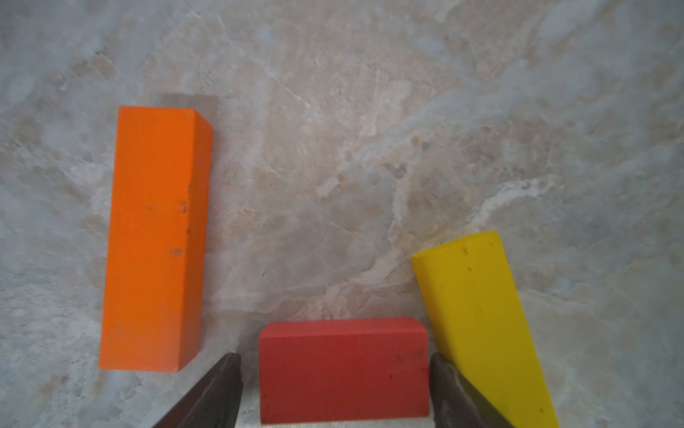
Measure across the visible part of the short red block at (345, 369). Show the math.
Actual size ≈ 6.2 cm
Edges: (259, 373), (428, 366)
Size in pixels = sqrt((428 - 259)^2 + (373 - 366)^2) = 169 px
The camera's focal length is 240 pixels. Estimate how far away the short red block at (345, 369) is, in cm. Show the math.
Depth = focal length * actual size / size in pixels = 240 * 6.2 / 169 = 8.8 cm
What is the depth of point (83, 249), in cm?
10.2
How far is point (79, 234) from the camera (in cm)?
10.2
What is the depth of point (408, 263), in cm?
10.3
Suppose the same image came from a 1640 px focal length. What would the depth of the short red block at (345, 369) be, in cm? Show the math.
Depth = focal length * actual size / size in pixels = 1640 * 6.2 / 169 = 60.2 cm
